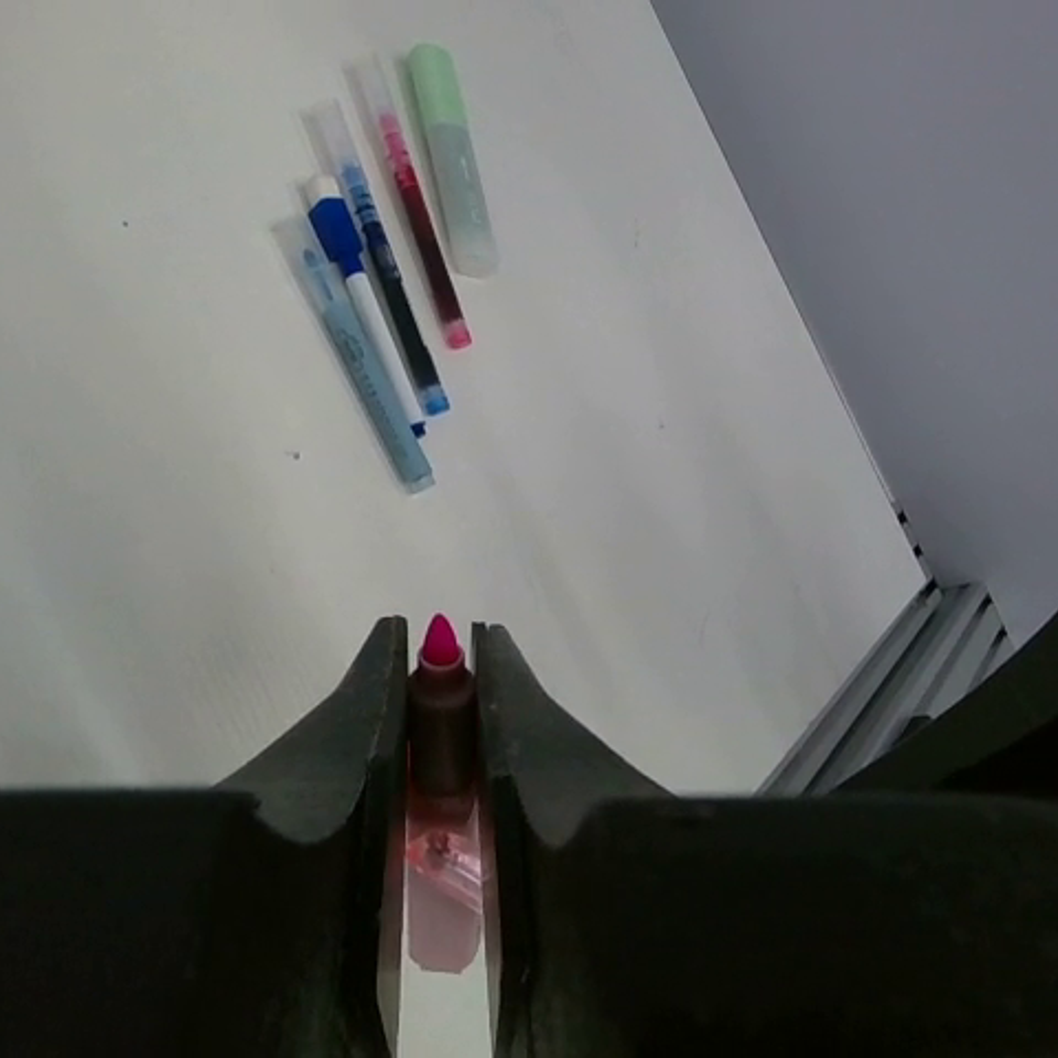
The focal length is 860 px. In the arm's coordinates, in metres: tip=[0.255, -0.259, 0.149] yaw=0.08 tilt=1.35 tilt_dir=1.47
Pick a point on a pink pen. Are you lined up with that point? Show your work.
Pink pen: pixel (441, 724)
Spot straight below the gripper: (155, 757)
Gap right in the picture ≈ -0.014 m, after correcting for the viewing angle (in raw pixels, the point is right of the landing spot)
Gap up in the picture ≈ -0.018 m, after correcting for the viewing angle (in raw pixels, the point is above the landing spot)
Picture right, in the arm's axes = (cos(yaw), sin(yaw)) = (cos(0.08), sin(0.08)) = (0.997, 0.080)
Picture up, in the arm's axes = (-sin(yaw), cos(yaw)) = (-0.080, 0.997)
Move = gap right × picture right + gap up × picture up = -0.014 × (0.997, 0.080) + (-0.018) × (-0.080, 0.997) = (-0.013, -0.019) m
Goal = tip + move = (0.255, -0.259) + (-0.013, -0.019) = (0.242, -0.278) m
Length of the move = √((-0.013)² + (-0.019)²) = 0.023 m
Lined up (within 0.02 m)? 0.023 ≥ 0.02, so no
